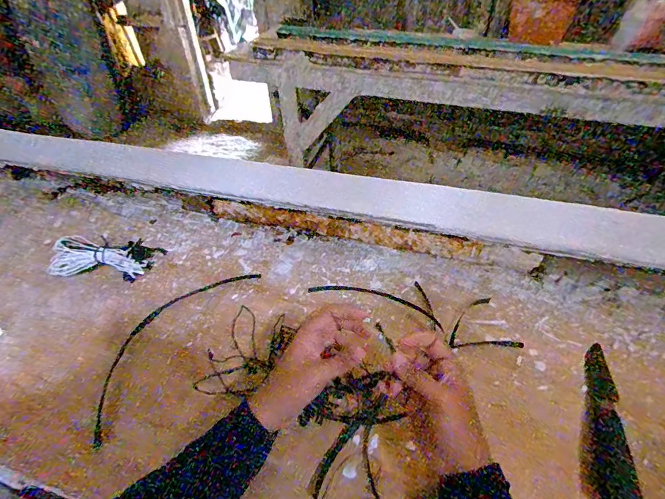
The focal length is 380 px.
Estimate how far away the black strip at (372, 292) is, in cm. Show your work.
Edge pixels: (308, 288), (443, 327)
Physical size ≈ 20.5 cm
Apparent size = √((443 - 308)² + (327 - 288)²) = 141 px
Depth = focal length × physical size / apparent size = 380 × 20.5 / 141 = 55.2 cm
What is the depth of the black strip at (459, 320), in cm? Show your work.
Edge pixels: (489, 297), (450, 346)
Physical size ≈ 8.6 cm
Apparent size = √((489 - 450)² + (346 - 297)²) = 63 px
Depth = focal length × physical size / apparent size = 380 × 8.6 / 63 = 51.9 cm
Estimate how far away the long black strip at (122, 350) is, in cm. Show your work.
Edge pixels: (258, 274), (93, 447)
Physical size ≈ 32.6 cm
Apparent size = √((258 - 93)² + (447 - 274)²) = 239 px
Depth = focal length × physical size / apparent size = 380 × 32.6 / 239 = 51.8 cm
